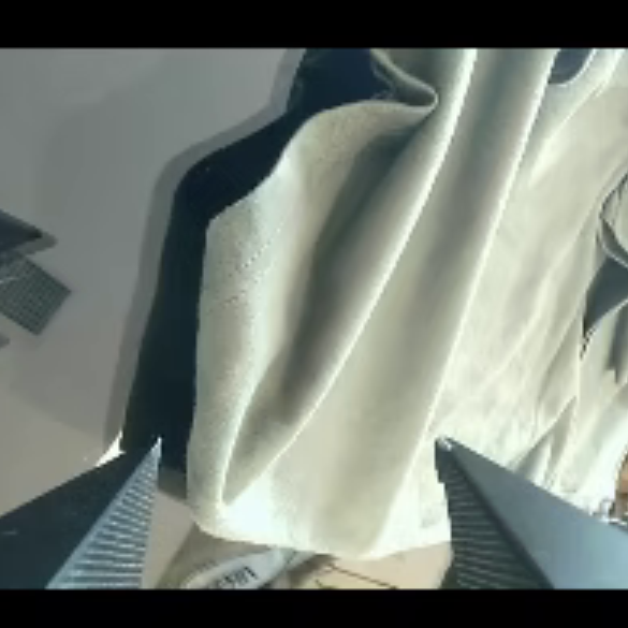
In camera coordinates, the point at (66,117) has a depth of 0.16 meters.
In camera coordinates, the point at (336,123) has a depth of 0.20 meters.
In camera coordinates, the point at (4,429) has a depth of 0.17 meters.
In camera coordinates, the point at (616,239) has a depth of 0.39 meters.
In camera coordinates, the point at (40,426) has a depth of 0.17 meters.
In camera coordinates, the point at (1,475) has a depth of 0.17 meters.
